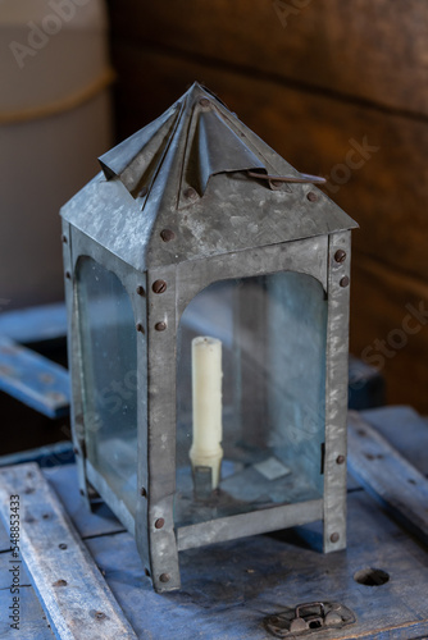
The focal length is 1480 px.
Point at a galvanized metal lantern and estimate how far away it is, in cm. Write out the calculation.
Pixel: (208, 338)
Edges: (192, 88), (223, 538)
Span in the image = √((223 − 192)² + (538 − 88)²) = 451 px
Physical span ≈ 32.9 cm
Distance = focal length × physical span ÷ span in the image = 1480 × 32.9 ÷ 451 = 108.0 cm
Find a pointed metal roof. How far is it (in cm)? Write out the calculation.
Pixel: (195, 191)
Edges: (77, 193), (354, 222)
Span in the image = √((354 − 77)² + (222 − 193)²) = 279 px
Physical span ≈ 19.2 cm
Distance = focal length × physical span ÷ span in the image = 1480 × 19.2 ÷ 279 = 101.8 cm
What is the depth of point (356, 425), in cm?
133.5
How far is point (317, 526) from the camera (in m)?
1.151
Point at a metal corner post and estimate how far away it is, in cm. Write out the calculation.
Pixel: (160, 428)
Edges: (160, 269), (163, 589)
Span in the image = √((163 − 160)² + (589 − 269)²) = 320 px
Physical span ≈ 22.2 cm
Distance = focal length × physical span ÷ span in the image = 1480 × 22.2 ÷ 320 = 102.7 cm
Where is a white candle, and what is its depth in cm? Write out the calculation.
Pixel: (206, 406)
Edges: (204, 337), (213, 488)
Span in the image = √((213 − 204)² + (488 − 337)²) = 151 px
Physical span ≈ 11.3 cm
Distance = focal length × physical span ÷ span in the image = 1480 × 11.3 ÷ 151 = 110.8 cm
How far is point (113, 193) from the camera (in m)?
1.055
